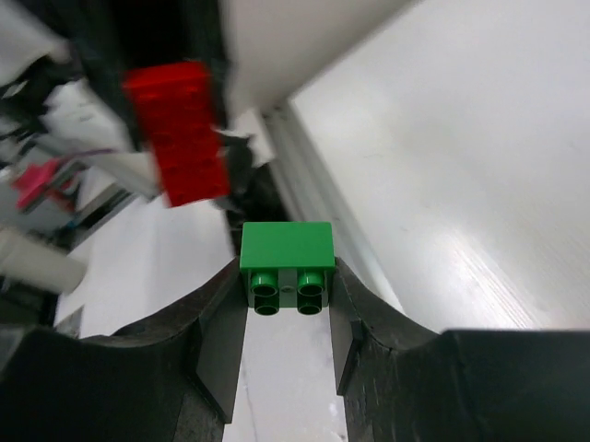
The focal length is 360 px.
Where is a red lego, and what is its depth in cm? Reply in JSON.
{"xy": [171, 94], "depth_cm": 14.4}
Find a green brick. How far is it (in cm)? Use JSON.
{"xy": [288, 262], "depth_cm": 11.9}
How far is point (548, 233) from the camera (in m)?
0.34
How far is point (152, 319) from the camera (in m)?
0.08
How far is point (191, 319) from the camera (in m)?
0.08
